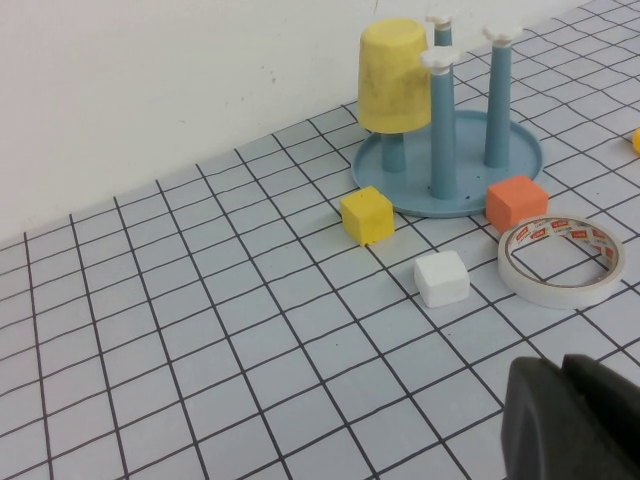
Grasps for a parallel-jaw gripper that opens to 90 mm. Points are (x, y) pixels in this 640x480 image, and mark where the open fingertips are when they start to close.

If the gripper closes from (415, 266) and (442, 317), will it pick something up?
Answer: Yes

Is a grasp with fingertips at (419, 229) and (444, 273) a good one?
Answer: No

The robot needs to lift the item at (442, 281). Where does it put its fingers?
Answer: [[407, 296], [475, 277]]

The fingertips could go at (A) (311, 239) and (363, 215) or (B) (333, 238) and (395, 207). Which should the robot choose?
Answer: B

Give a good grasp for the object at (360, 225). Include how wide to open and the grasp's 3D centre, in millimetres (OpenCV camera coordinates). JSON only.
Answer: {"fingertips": [[340, 237], [394, 214]], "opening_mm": 56, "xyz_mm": [41, -19, 556]}

